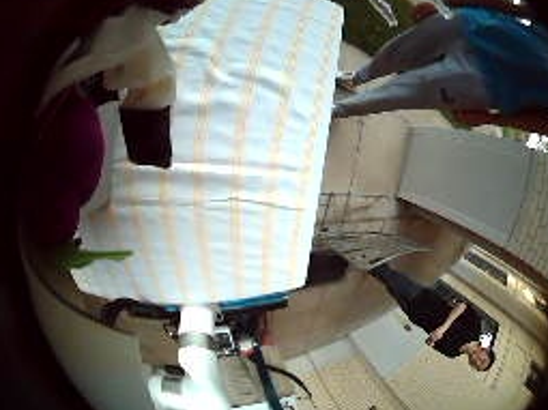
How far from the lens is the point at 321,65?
23.4 centimetres

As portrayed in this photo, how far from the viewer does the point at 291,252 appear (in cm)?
35.7

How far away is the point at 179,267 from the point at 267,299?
11.91 inches

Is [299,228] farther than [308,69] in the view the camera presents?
Yes

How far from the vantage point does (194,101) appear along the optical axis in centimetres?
22.1

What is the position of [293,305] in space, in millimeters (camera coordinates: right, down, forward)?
(164, 1070, 1550)

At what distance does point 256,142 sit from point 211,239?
193 mm

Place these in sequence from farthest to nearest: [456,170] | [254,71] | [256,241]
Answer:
1. [456,170]
2. [256,241]
3. [254,71]

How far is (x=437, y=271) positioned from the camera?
8.553 feet

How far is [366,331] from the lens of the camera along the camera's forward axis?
2.33m

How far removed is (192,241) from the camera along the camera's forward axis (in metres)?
0.30

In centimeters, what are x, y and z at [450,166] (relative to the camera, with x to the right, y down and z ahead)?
(141.8, -33.4, 80.3)

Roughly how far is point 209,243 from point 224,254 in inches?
1.48

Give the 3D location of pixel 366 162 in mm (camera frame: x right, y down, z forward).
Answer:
(751, -363, 1170)

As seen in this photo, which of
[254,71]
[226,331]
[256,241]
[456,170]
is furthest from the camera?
[456,170]

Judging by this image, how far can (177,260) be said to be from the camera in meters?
0.30

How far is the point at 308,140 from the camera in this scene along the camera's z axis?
283 millimetres

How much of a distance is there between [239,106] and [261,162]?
0.10 meters

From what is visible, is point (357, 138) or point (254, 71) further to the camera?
point (357, 138)

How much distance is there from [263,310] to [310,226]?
36.4 cm

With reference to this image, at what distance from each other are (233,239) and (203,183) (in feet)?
0.39

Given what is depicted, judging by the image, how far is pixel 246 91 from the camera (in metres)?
0.23

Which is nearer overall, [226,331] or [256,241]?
[256,241]
